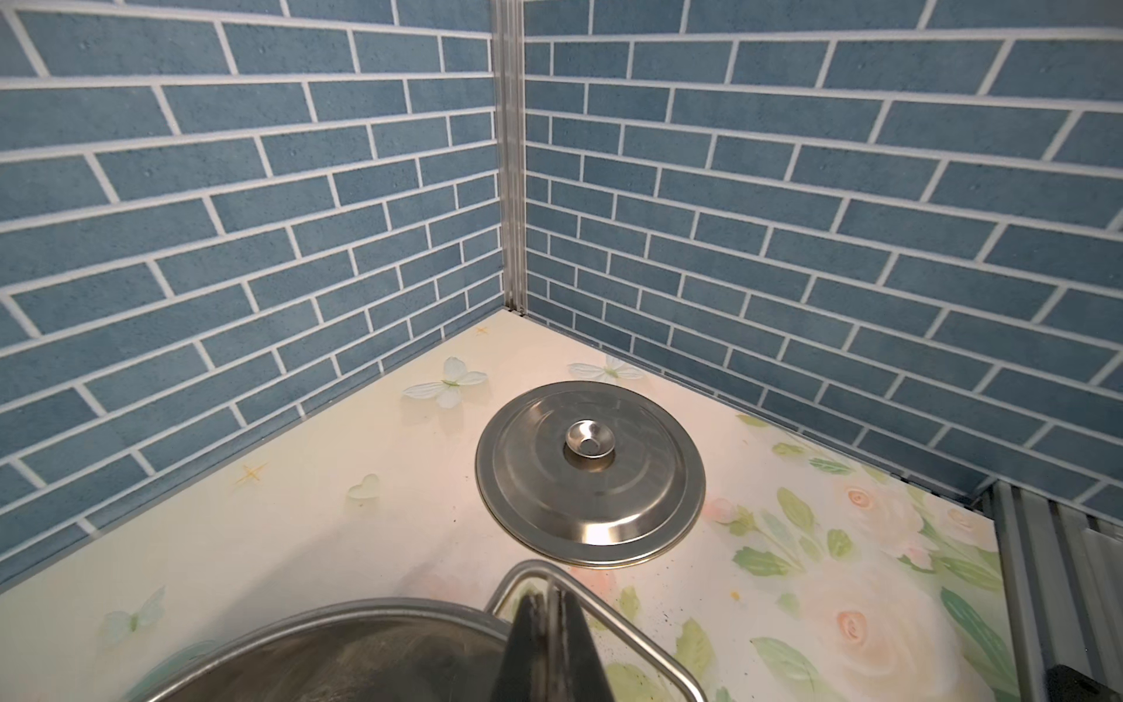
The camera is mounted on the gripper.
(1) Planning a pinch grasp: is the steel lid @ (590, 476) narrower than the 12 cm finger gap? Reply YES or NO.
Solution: NO
